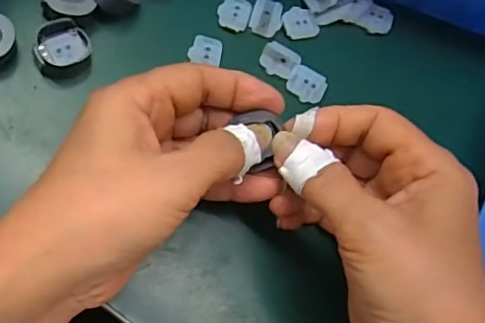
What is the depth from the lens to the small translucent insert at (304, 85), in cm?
30.1
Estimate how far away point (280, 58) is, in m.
0.300
